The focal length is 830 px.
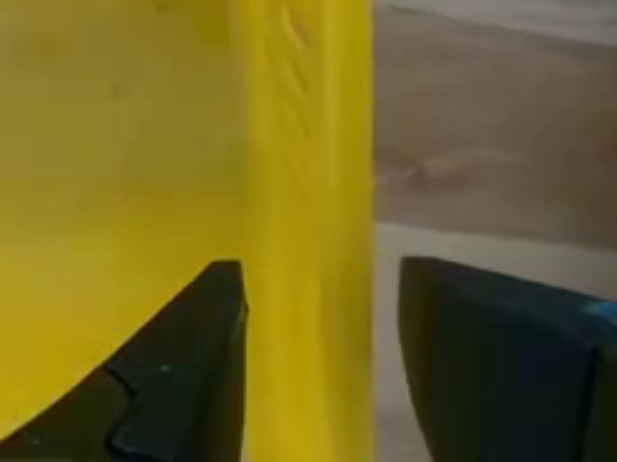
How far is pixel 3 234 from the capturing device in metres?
0.169

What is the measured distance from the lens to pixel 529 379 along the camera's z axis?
0.076m

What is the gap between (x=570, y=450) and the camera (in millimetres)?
69

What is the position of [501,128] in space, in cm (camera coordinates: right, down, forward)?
(3.8, -2.1, 16.5)

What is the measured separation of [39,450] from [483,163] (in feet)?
0.413

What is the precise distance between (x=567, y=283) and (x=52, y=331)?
0.116 meters

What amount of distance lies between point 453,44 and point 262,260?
5.8 cm

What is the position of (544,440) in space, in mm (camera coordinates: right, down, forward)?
(19, 17, 72)

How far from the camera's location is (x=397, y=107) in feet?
0.526

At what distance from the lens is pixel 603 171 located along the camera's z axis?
174 mm

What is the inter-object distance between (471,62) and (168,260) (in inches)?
2.92

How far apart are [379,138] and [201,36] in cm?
4.1

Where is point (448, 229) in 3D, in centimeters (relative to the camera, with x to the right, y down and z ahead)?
(2.9, -0.1, 17.9)

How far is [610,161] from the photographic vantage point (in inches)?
6.79

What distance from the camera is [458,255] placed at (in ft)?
0.599

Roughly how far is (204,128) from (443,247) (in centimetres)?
5.9

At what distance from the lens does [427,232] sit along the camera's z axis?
17.9cm

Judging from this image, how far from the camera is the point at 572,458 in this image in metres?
0.068
